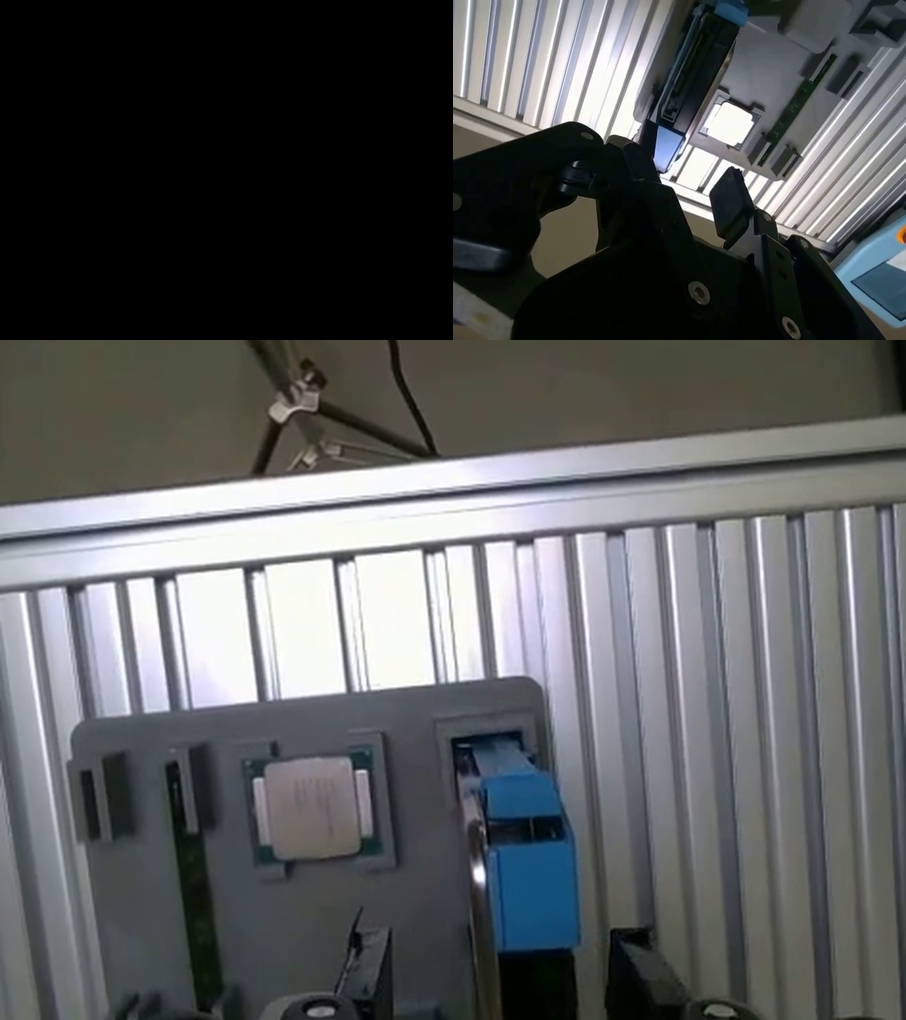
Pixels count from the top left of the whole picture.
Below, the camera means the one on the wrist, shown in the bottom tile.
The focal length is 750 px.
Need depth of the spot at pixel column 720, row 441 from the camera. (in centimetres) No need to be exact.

33 cm

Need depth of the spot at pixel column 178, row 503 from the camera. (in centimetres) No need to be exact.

33 cm

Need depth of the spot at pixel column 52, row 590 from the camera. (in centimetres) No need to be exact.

33 cm

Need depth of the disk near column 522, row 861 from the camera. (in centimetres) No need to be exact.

18 cm

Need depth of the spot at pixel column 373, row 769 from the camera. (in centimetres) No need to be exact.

32 cm

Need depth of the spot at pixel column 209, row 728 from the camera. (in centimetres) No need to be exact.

32 cm

